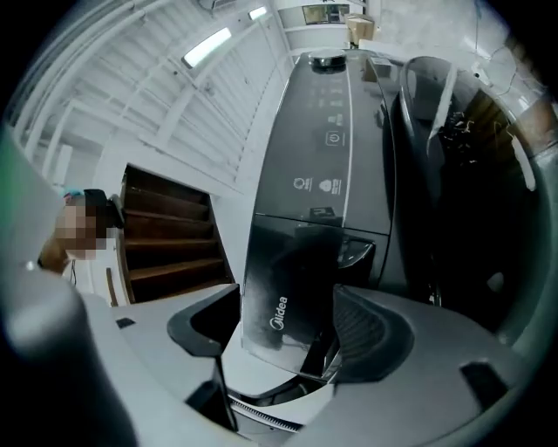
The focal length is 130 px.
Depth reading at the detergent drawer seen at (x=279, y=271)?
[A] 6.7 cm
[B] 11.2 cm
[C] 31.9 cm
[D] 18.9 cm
[B] 11.2 cm

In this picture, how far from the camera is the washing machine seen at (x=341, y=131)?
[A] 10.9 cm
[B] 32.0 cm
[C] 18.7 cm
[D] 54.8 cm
[A] 10.9 cm

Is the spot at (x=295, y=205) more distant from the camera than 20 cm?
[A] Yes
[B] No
[B] No

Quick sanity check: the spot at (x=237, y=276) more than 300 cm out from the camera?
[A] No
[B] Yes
[A] No

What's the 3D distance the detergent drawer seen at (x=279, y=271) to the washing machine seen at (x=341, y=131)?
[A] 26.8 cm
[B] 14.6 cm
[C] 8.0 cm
[B] 14.6 cm

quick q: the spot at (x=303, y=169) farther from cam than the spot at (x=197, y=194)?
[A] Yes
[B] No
[B] No

